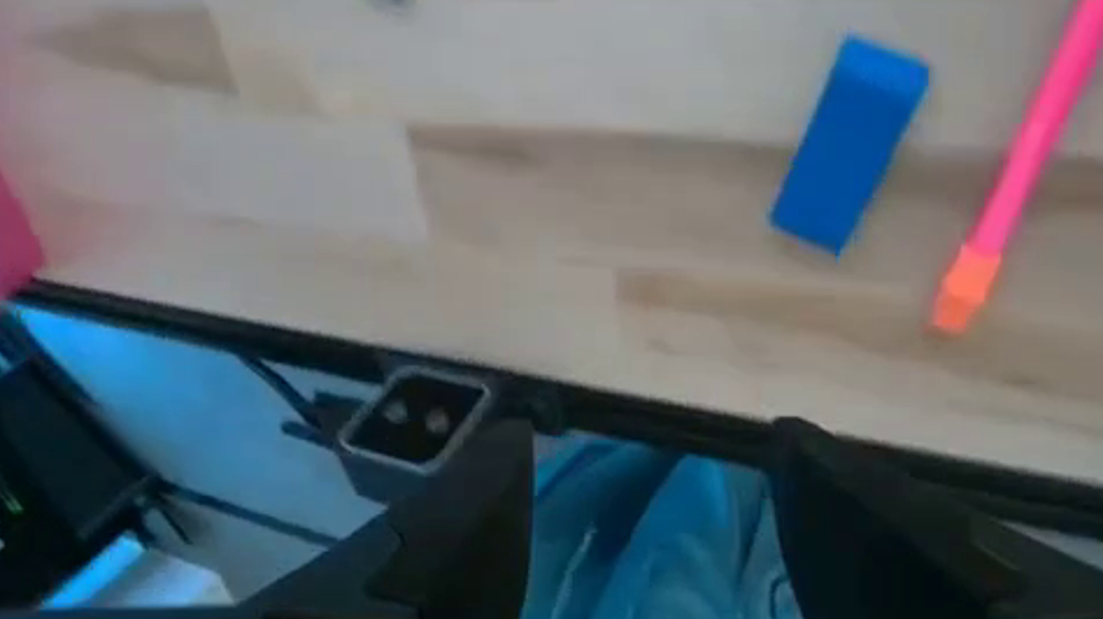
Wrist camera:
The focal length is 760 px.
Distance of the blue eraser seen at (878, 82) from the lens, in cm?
17.3 cm.

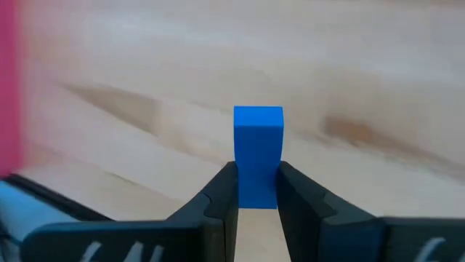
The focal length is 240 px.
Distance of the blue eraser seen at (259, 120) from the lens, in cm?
9.5 cm.

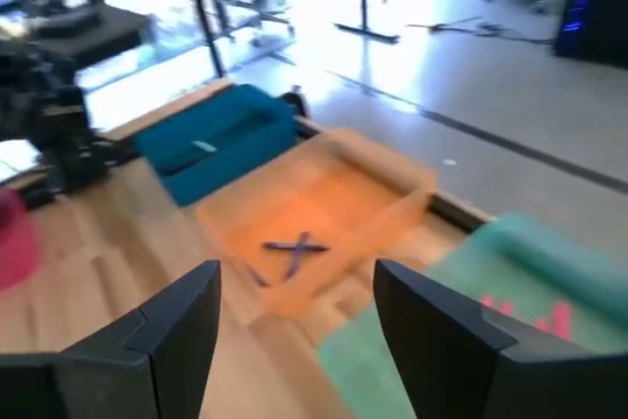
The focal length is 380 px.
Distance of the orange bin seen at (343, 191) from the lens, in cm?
56.0 cm.

